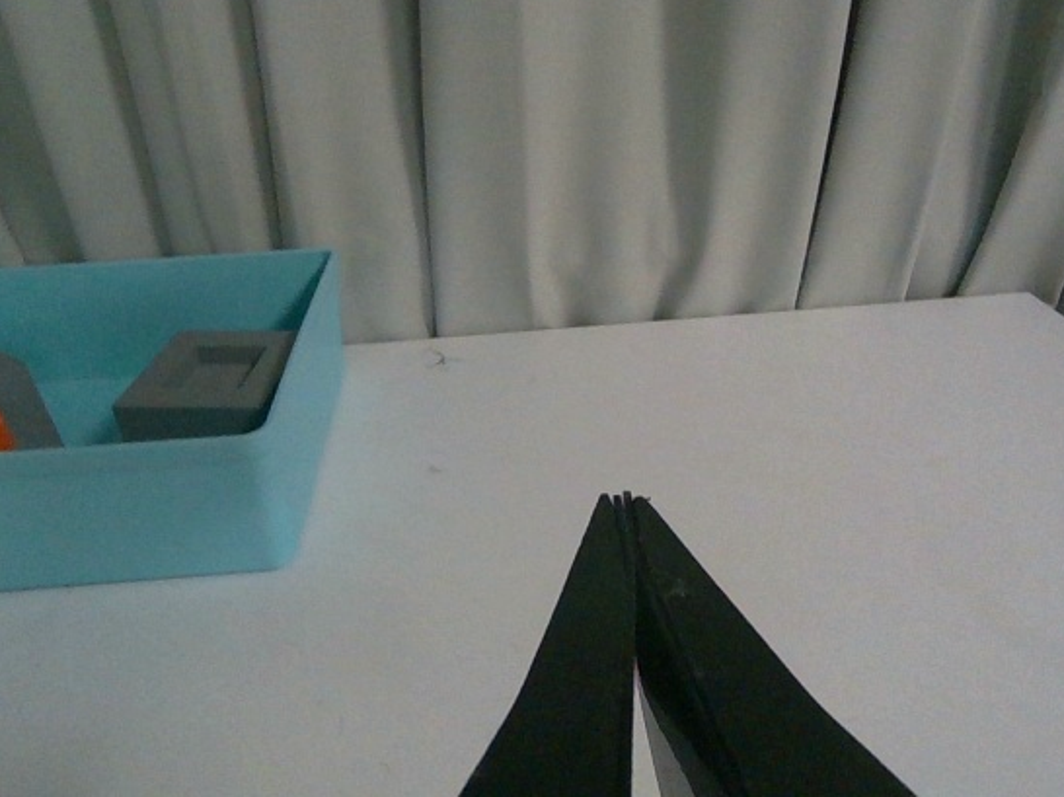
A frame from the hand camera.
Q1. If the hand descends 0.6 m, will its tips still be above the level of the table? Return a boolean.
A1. False.

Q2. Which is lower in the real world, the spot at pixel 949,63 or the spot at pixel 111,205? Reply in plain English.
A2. It's the spot at pixel 111,205.

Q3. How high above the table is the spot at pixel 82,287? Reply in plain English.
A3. Its height is 0.086 m.

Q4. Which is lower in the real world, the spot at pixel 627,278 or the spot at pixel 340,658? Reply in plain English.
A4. It's the spot at pixel 340,658.

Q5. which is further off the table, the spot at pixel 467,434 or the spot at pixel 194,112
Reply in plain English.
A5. The spot at pixel 194,112 is higher.

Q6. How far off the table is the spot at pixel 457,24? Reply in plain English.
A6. It's 0.264 m up.

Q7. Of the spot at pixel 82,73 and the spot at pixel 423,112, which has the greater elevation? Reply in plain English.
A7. It's the spot at pixel 82,73.

